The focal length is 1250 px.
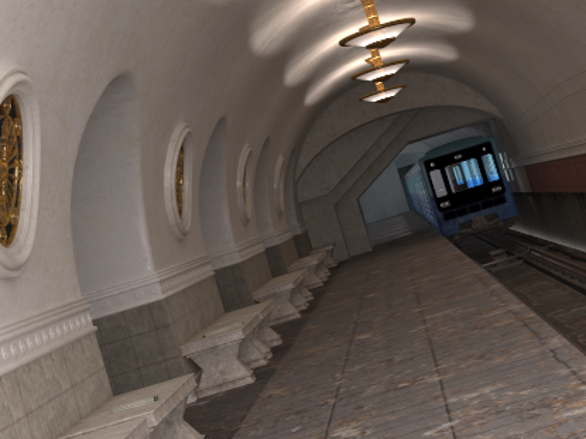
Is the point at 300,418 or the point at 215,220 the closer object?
the point at 300,418

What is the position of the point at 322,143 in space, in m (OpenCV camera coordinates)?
(0.71, -1.84, 30.01)

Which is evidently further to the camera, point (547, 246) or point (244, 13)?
point (547, 246)

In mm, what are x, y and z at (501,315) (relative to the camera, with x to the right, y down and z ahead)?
(1820, 829, 11000)

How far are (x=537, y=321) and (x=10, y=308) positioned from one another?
4462 mm

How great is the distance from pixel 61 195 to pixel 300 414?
2265 mm

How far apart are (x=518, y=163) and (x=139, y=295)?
21.0 meters

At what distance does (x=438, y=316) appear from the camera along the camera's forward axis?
1240 cm

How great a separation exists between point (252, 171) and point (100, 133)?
9537 mm

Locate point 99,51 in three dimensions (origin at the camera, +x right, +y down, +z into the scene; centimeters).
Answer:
(-141, -122, 905)

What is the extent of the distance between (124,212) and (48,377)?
4.09m

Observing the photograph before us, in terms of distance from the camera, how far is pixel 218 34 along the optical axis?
13005 mm

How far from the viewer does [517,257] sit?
99.4 feet

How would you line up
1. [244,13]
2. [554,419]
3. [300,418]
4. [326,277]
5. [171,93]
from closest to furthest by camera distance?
[554,419] → [300,418] → [171,93] → [244,13] → [326,277]

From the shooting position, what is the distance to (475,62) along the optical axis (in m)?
24.9

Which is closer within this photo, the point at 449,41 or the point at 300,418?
the point at 300,418

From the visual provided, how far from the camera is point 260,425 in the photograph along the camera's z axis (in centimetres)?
898

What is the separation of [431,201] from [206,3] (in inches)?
905

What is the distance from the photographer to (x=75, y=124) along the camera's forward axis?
895cm

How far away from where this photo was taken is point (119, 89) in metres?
10.6

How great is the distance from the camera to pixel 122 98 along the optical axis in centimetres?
1076

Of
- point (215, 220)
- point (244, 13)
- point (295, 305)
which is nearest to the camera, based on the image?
point (244, 13)

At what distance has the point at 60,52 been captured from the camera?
8116 mm
